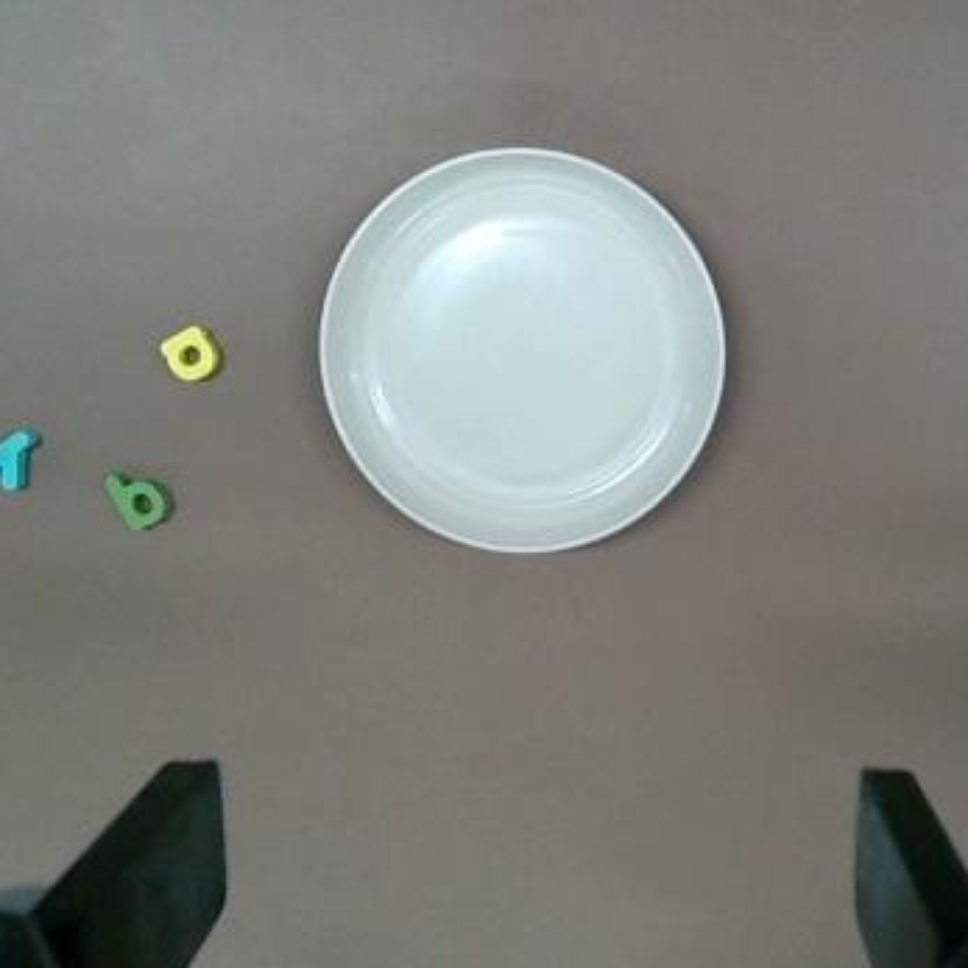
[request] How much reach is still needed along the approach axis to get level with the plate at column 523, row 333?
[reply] Around 39.0 cm
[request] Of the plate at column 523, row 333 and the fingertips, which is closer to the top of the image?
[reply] The plate at column 523, row 333
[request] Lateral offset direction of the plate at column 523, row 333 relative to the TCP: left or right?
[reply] Left
